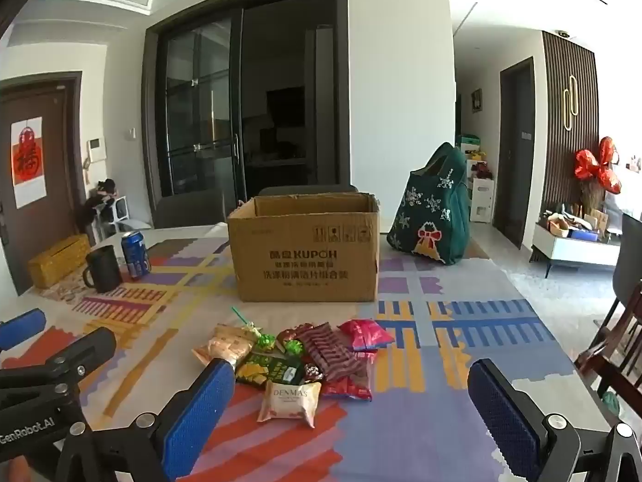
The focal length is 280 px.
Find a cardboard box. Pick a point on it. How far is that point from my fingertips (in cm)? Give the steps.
Where the fingertips would meet: at (354, 353), depth ~ 12.9 cm
Cardboard box: at (297, 248), depth ~ 41.7 cm
Ahead = object depth - fingertip depth = 41.7 - 12.9 = 28.8 cm
Right of the fingertips ~ -8.2 cm
Down from the fingertips ~ -7.7 cm
Total distance = sqrt(ahead**2 + right**2 + down**2) = sqrt(28.8**2 + (-8.2)**2 + (-7.7)**2) = 30.9 cm
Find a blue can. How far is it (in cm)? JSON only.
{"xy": [134, 246], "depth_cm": 52.0}
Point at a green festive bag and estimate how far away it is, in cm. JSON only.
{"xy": [430, 223], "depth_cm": 56.0}
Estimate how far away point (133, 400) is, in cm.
25.0
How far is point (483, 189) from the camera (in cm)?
332.2
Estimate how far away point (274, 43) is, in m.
2.230
